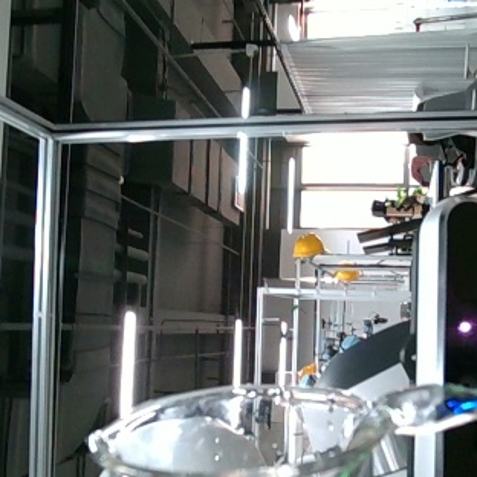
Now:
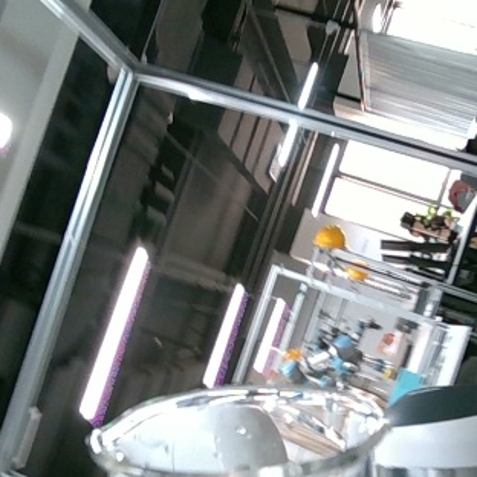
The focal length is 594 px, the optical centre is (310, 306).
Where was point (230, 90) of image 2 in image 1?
[157, 124]
